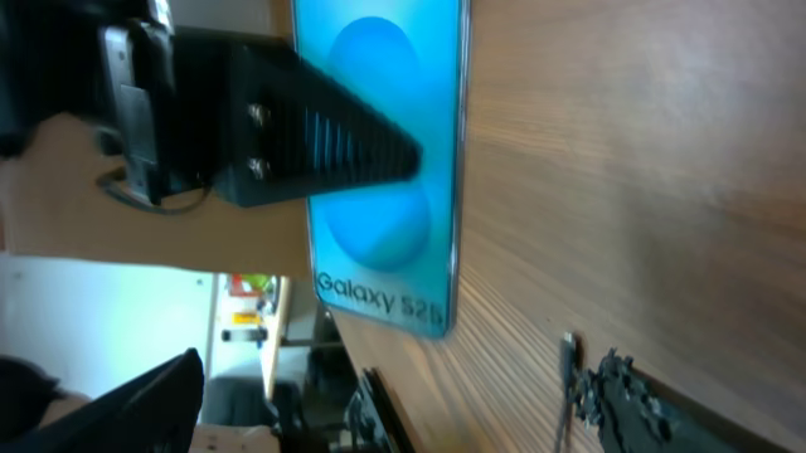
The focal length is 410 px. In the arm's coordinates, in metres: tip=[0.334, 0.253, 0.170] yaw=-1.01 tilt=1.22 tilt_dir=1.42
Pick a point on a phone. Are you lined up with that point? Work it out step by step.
Phone: pixel (391, 45)
Going straight down, the gripper lands at: (789, 352)
Error right in the image ≈ -0.020 m
Error up in the image ≈ 0.104 m
Image right, in the arm's axes = (cos(yaw), sin(yaw)) = (cos(-1.01), sin(-1.01)) = (0.532, -0.847)
Image up, in the arm's axes = (-sin(yaw), cos(yaw)) = (0.847, 0.532)
Move = error right × image right + error up × image up = -0.020 × (0.532, -0.847) + 0.104 × (0.847, 0.532) = (0.077, 0.072) m
New position = tip + move = (0.334, 0.253) + (0.077, 0.072) = (0.411, 0.325) m
Length of the move = √(0.077² + 0.072²) = 0.105 m
Lined up (within 0.02 m)? 0.105 ≥ 0.02, so no
